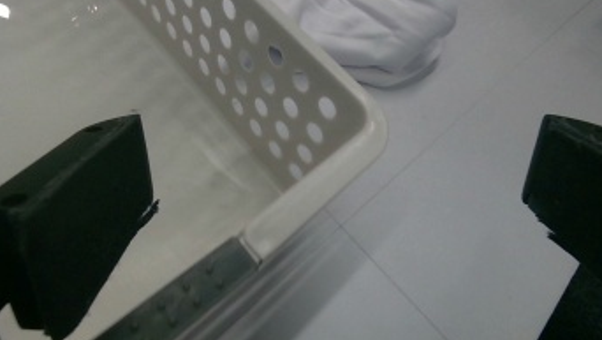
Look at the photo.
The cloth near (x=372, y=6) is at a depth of 23.2 cm.
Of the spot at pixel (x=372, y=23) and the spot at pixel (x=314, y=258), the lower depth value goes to the spot at pixel (x=314, y=258).
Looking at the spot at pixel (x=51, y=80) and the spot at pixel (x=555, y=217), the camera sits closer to the spot at pixel (x=555, y=217).
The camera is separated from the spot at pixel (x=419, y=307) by 18.5 cm.
